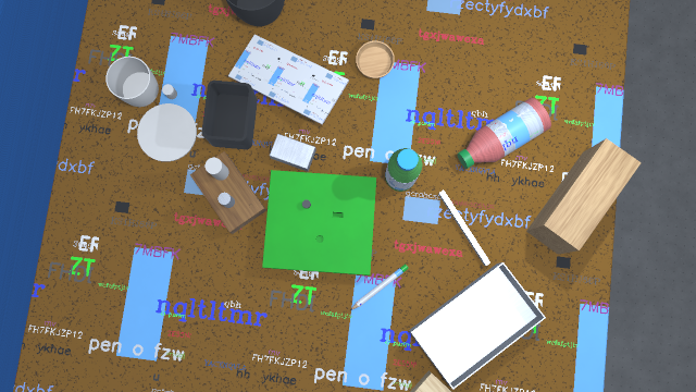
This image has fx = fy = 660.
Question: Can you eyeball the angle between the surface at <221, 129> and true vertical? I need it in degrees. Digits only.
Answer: 90

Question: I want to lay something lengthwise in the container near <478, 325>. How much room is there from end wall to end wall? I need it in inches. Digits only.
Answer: 7

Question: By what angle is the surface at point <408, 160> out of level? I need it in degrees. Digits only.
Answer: 1

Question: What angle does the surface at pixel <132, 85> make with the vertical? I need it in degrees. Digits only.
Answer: 90

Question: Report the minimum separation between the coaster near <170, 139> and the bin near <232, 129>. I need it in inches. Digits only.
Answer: 1

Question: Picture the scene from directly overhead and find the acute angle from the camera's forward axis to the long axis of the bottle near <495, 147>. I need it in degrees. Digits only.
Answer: 60

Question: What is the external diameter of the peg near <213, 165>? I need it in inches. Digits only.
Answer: 1

